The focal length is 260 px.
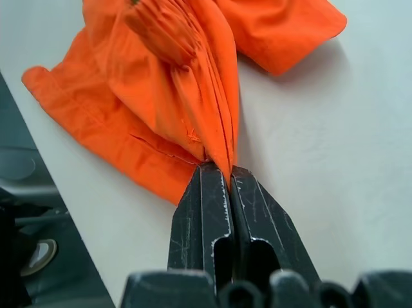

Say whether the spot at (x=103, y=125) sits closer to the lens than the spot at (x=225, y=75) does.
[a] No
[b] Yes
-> a
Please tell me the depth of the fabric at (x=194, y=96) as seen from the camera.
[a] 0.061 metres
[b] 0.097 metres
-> b
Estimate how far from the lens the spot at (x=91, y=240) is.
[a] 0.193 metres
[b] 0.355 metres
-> a
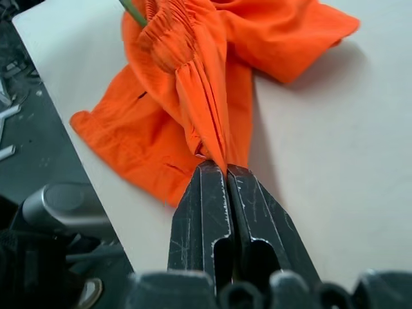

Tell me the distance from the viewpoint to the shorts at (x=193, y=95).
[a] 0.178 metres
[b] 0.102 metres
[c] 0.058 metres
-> b
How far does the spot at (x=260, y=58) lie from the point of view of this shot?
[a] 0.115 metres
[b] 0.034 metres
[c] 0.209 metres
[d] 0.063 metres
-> c
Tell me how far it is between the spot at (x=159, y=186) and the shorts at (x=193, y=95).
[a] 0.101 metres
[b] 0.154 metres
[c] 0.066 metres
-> a
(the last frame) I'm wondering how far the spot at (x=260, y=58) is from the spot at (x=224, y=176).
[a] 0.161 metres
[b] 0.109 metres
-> a
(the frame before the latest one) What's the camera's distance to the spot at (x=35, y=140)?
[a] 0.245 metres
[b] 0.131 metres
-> a
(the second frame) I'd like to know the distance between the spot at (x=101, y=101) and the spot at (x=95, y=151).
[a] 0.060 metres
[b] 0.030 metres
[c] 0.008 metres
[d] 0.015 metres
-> a
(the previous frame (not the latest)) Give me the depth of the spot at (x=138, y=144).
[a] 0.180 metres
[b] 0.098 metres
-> a
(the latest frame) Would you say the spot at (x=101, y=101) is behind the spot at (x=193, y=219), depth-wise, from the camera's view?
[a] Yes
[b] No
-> a
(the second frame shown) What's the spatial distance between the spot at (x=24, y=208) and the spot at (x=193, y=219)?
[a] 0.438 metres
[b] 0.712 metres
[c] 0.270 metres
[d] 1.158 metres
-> a
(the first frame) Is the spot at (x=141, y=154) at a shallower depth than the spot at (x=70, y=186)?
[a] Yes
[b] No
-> a
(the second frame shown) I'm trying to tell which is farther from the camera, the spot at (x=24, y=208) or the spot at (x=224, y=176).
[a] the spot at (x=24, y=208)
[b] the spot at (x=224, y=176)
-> a
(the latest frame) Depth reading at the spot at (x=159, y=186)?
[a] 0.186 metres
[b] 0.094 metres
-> a
